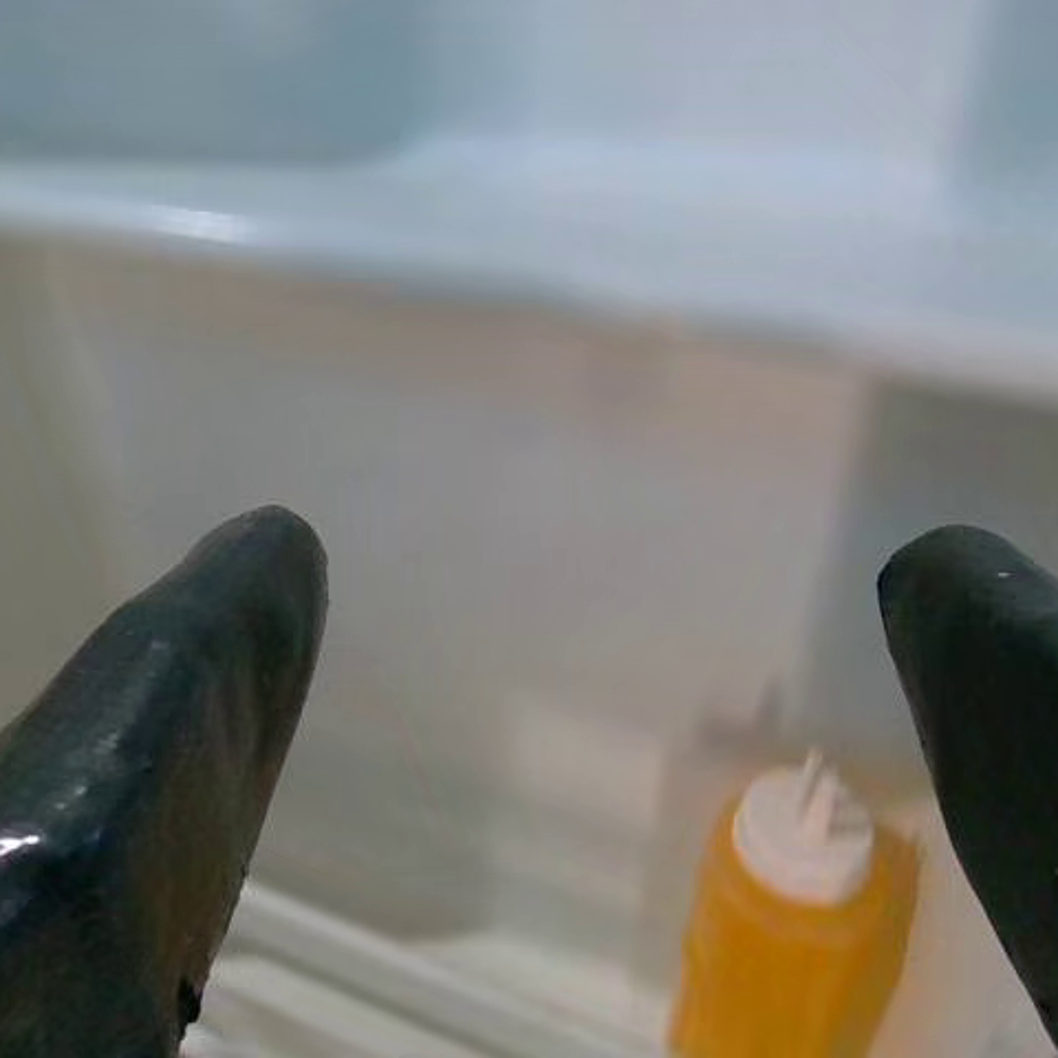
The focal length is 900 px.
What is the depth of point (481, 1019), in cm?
31.2
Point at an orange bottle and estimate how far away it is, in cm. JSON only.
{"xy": [807, 891], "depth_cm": 25.0}
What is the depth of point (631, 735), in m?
0.286
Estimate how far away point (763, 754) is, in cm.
26.8
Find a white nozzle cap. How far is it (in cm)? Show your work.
Position in the image: (801, 832)
Edges: (757, 878), (851, 798)
Size in pixels = sqrt((851 - 757)**2 + (878 - 798)**2) = 123 px
Actual size ~ 3.5 cm
Distance = focal length * actual size / size in pixels = 900 * 3.5 / 123 = 25.6 cm
